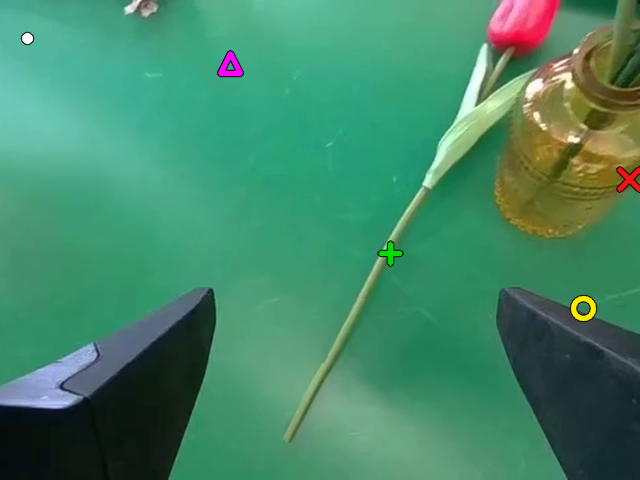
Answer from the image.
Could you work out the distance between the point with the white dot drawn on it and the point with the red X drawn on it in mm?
about 519 mm
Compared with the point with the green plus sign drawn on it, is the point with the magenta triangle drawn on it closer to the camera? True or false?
false
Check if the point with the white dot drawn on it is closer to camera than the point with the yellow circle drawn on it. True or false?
false
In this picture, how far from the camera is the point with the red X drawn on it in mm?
about 171 mm
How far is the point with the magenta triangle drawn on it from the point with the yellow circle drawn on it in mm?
about 305 mm
